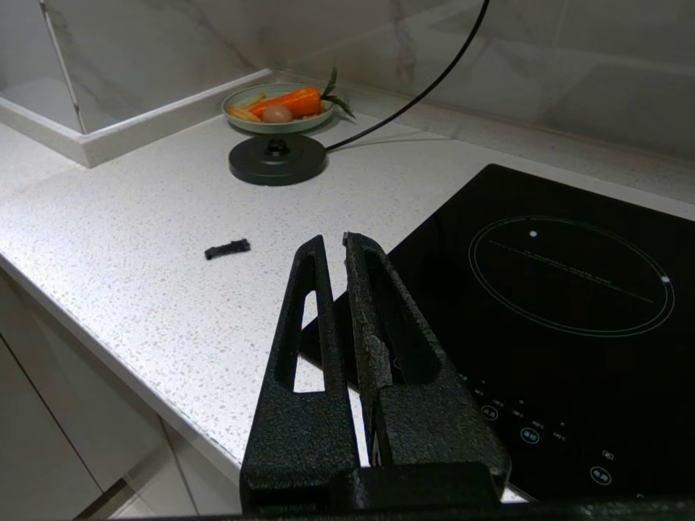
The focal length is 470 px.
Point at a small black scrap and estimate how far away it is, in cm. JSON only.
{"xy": [237, 247], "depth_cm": 52.1}
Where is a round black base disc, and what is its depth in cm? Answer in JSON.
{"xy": [276, 160], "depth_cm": 65.6}
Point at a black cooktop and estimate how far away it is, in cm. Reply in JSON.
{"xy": [585, 294], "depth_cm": 44.3}
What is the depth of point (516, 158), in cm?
66.2
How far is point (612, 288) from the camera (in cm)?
44.8
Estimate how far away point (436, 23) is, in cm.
67.5
